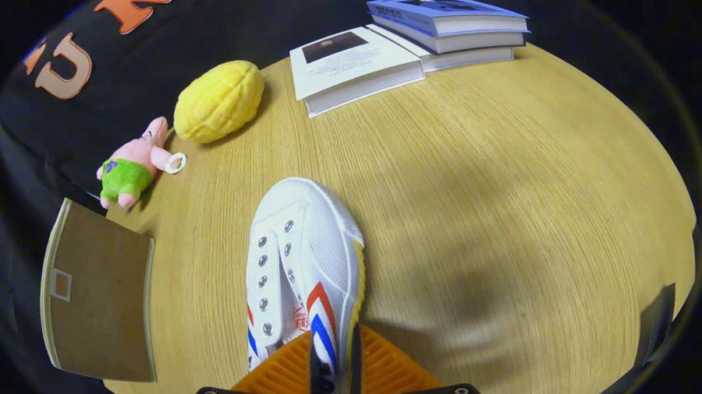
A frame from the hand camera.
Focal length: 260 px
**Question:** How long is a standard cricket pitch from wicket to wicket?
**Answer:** 22 yards (about 20 metres)

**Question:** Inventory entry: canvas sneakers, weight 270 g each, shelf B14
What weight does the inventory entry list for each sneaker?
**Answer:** The entry lists a weight of 270 g for each sneaker.

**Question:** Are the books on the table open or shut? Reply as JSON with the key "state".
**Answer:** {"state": "shut"}

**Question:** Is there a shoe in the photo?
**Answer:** Yes, there is a shoe in the photo.

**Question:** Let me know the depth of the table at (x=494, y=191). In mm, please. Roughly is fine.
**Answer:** 180 mm

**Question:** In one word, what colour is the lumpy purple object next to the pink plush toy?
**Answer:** Yellow

